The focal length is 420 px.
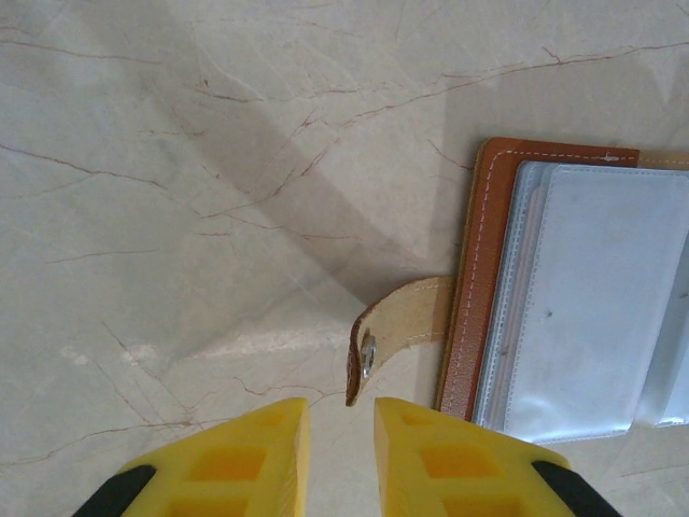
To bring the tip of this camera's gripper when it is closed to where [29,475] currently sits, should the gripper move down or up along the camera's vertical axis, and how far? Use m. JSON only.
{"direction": "down", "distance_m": 0.023}

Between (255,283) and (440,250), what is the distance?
5.5 cm

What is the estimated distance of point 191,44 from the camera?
0.095m

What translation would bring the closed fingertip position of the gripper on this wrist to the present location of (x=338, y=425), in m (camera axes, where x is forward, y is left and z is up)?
(0.042, 0.001, -0.018)

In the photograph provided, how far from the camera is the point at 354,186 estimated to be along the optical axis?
11.4cm

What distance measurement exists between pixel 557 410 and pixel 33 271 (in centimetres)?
16.2

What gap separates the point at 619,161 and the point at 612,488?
0.146 meters

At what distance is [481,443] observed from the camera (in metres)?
0.070

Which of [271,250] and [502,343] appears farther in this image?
[502,343]

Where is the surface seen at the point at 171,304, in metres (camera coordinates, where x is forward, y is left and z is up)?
(0.110, 0.043, -0.012)

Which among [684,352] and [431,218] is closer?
[431,218]

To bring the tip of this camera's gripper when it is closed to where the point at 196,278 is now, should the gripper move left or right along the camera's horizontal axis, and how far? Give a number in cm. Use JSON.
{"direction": "left", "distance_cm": 3.8}

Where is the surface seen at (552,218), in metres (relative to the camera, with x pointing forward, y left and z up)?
(0.123, -0.063, 0.012)

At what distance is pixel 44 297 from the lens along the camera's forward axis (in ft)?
0.331

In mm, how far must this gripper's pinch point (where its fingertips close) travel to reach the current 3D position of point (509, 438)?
36

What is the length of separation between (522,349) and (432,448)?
0.254 ft

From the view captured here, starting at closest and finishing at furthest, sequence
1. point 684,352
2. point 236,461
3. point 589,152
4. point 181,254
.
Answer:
point 236,461, point 181,254, point 589,152, point 684,352

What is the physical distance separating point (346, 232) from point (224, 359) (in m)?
0.049

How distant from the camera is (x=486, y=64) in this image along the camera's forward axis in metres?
0.115

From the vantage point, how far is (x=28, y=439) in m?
0.109

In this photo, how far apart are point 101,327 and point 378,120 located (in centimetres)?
8.9

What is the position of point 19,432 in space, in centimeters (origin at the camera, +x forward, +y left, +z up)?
(10.8, 8.2, -4.5)

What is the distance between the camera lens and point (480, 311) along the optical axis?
0.131m

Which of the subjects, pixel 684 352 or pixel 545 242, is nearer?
pixel 545 242

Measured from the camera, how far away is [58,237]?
9.8 cm

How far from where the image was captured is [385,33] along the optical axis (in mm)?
105

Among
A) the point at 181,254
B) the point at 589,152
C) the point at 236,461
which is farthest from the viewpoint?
the point at 589,152
